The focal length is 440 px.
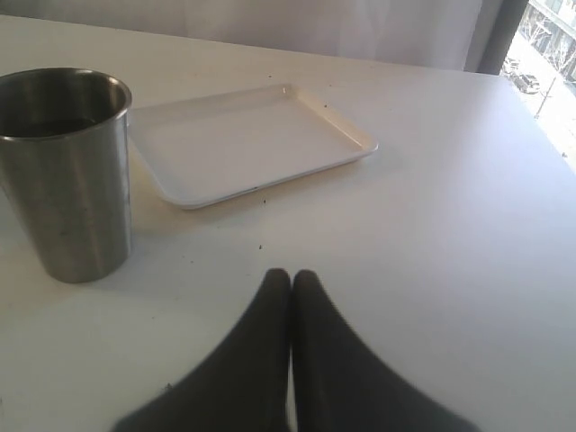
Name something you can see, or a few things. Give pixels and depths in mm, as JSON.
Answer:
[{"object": "white tray", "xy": [247, 140], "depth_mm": 480}, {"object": "steel tumbler", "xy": [67, 172], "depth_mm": 243}]

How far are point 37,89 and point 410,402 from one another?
29.8 centimetres

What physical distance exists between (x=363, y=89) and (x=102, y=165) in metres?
0.45

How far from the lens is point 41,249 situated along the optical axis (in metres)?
0.28

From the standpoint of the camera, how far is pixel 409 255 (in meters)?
0.36

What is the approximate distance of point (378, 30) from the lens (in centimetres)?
70.8

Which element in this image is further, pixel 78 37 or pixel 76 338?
pixel 78 37

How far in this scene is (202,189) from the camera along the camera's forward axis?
0.40 m

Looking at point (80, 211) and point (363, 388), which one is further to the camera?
point (80, 211)

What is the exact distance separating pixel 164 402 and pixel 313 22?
712 millimetres

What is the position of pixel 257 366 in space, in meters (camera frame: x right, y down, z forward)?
(-0.005, 0.028, 0.073)

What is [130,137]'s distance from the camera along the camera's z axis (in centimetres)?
46.2

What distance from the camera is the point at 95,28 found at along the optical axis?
28.32 inches

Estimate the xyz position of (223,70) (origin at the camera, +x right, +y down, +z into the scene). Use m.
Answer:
(-0.090, -0.178, 0.633)

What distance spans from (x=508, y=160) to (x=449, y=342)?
281 mm

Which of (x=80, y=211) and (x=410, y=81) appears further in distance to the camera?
(x=410, y=81)

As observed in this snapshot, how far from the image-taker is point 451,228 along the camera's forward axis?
391 mm

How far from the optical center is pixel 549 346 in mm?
299
